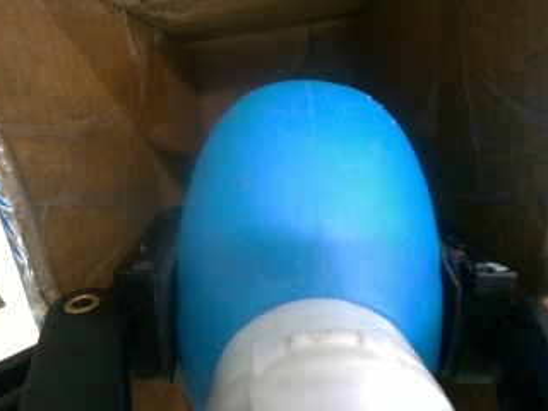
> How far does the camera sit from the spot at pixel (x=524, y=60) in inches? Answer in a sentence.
It's about 2.9 in away.
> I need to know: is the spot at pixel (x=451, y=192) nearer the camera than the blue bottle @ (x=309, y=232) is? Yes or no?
No.
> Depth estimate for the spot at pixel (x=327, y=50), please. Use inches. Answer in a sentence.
Its depth is about 8.1 in.
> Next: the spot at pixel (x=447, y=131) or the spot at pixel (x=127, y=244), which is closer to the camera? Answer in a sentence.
I'd say the spot at pixel (x=127, y=244).
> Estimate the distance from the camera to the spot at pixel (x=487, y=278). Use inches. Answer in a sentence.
I'd estimate 2.7 in.
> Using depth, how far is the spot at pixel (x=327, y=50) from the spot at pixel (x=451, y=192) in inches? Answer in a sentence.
The distance is about 5.6 in.
